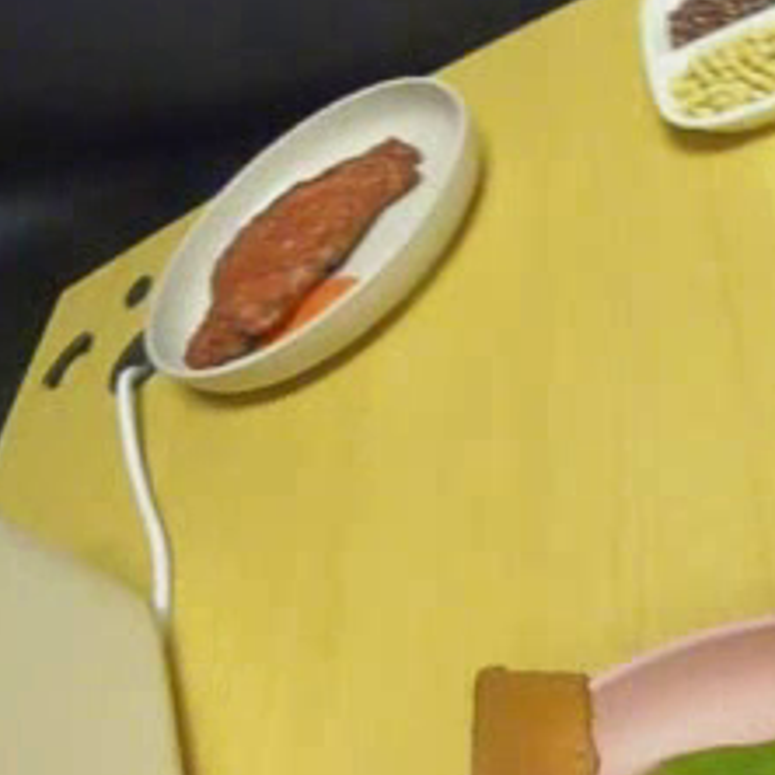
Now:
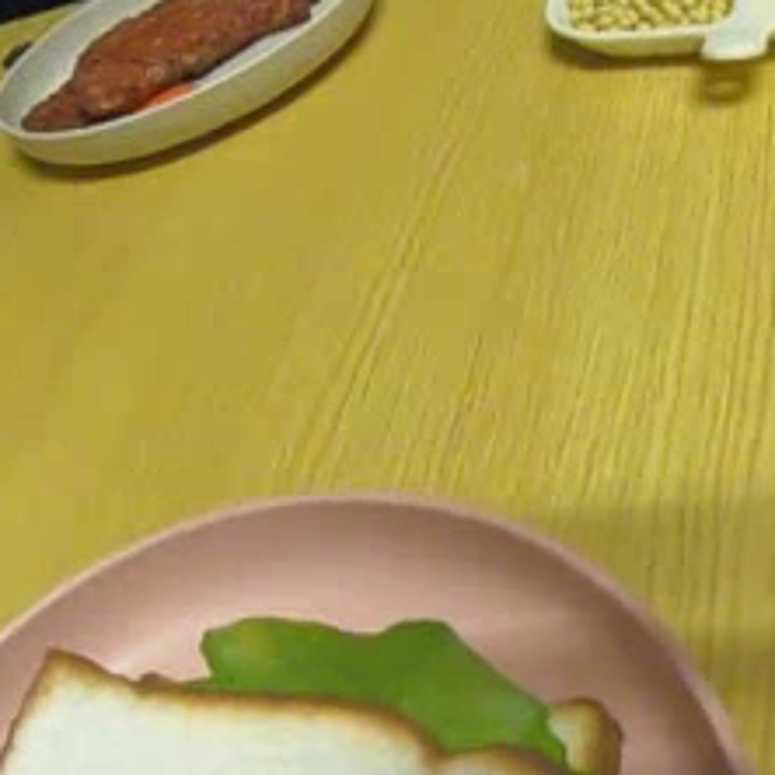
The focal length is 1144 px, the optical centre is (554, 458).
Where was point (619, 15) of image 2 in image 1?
[731, 91]
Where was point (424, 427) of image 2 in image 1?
[734, 535]
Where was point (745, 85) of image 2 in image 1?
out of view
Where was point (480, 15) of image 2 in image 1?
[589, 129]
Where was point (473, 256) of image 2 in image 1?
[700, 361]
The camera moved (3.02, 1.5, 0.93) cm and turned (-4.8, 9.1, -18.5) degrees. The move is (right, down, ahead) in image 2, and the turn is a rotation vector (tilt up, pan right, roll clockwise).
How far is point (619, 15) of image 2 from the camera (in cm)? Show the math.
In image 1: (731, 91)
Lens distortion: too large to triangulate
Depth by eye ≈ 41.5 cm
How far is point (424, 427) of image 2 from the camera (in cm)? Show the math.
In image 1: (734, 535)
Lens distortion: too large to triangulate
Depth by eye ≈ 31.3 cm
